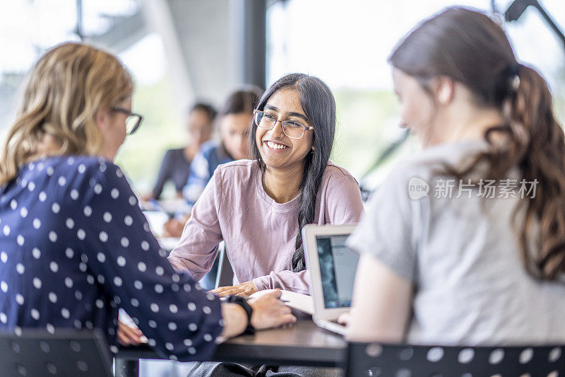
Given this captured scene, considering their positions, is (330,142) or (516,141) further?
(330,142)

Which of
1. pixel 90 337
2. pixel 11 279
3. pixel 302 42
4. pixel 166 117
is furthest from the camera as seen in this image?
pixel 166 117

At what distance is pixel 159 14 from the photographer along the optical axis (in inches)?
262

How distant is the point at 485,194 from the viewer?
1.09m

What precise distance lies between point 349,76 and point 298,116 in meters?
3.38

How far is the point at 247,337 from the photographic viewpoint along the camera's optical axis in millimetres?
1392

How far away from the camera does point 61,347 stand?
1.10m

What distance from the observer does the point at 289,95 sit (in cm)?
200

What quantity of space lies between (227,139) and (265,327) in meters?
2.46

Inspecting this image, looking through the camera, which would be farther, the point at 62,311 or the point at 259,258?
the point at 259,258

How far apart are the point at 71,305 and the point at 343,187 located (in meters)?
0.93

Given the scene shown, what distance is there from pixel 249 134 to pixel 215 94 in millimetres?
4787

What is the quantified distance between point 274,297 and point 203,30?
565cm

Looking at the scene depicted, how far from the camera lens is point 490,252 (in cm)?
107

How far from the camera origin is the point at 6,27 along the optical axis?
194 inches

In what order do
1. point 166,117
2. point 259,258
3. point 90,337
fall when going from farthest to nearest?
point 166,117 → point 259,258 → point 90,337

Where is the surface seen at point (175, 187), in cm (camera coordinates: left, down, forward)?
(88, -1, 520)

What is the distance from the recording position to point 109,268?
1.29 meters

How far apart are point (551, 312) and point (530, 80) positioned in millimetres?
421

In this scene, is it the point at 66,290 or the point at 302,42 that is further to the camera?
the point at 302,42

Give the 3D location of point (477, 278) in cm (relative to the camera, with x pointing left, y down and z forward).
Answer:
(-33, 15, 107)

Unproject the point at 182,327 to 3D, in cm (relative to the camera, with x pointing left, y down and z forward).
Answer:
(21, 29, 130)

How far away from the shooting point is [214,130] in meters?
5.38
